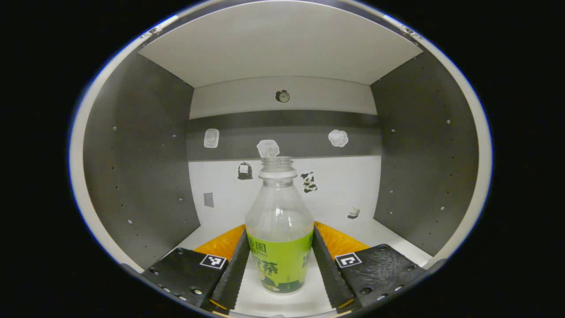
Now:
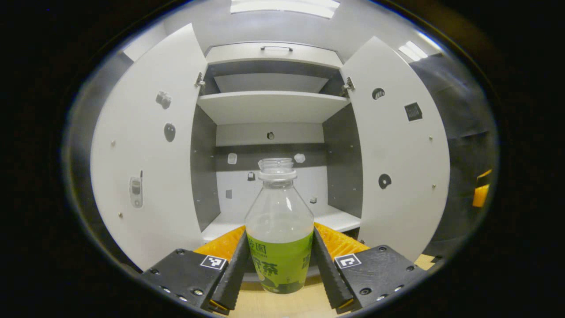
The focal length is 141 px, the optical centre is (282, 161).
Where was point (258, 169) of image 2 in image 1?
[258, 158]
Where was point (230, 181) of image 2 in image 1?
[210, 178]
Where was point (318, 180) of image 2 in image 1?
[364, 180]
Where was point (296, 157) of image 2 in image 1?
[333, 136]
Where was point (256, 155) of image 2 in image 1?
[255, 131]
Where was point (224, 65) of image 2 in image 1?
out of view
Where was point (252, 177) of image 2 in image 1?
[247, 173]
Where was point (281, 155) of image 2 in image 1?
[301, 132]
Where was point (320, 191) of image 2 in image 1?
[366, 198]
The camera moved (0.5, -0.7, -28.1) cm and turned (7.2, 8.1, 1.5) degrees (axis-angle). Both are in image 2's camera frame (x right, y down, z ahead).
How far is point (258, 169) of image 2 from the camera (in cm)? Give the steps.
Same point in image 1: (258, 158)
Lens distortion: small
Corrected for the turn = (258, 158) rotated by (-7.2, -8.1, -1.5) degrees = (237, 177)
Disparity in x = 237 - 258 = -21 px
Pixels from centre = 237 - 282 = -45 px
Depth = (focal length * move right - pixels from centre * move ahead) / disparity = (141 * 0.5 - (-45) * (-28.1)) / (-21) = (70.5 - 1264.5) / (-21) = -1194 / (-21) = 56.9 cm
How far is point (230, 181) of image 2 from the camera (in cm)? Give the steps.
Same point in image 1: (210, 178)
Lens distortion: too large to triangulate
Depth ≈ 53.7 cm
